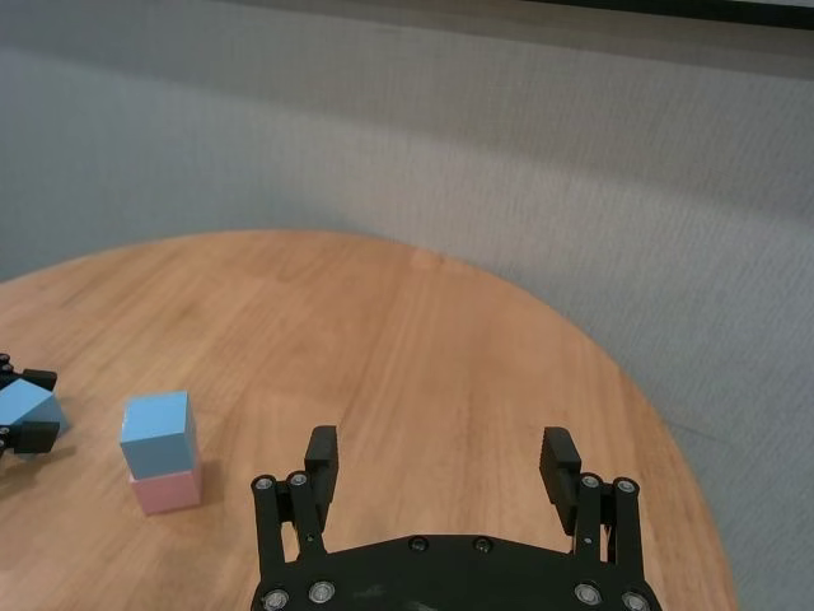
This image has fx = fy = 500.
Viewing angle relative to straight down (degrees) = 55
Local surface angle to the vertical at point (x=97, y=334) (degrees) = 90
